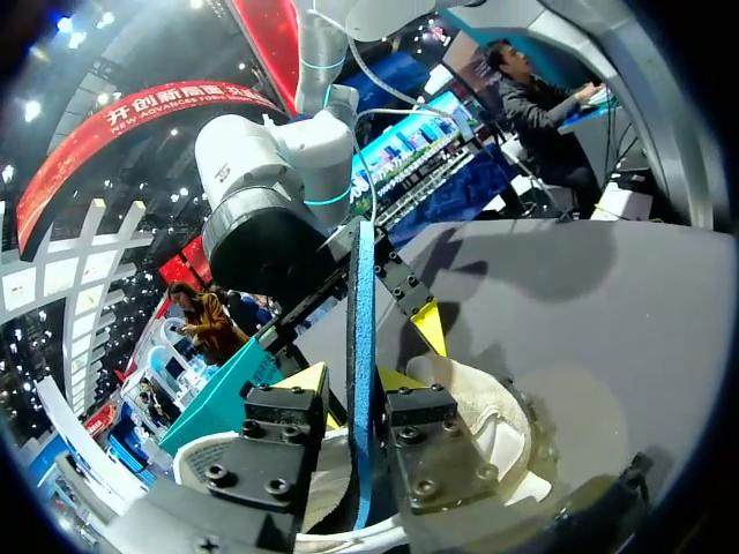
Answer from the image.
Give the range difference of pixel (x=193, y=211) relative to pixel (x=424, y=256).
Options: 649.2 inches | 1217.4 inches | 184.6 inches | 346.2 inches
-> 184.6 inches
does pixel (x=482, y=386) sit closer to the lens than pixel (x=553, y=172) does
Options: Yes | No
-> Yes
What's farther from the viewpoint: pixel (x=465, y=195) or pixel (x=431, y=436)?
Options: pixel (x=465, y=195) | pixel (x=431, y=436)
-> pixel (x=465, y=195)
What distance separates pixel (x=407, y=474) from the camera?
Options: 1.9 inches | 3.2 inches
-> 1.9 inches
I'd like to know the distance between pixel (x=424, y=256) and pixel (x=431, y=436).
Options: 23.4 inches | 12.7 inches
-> 23.4 inches
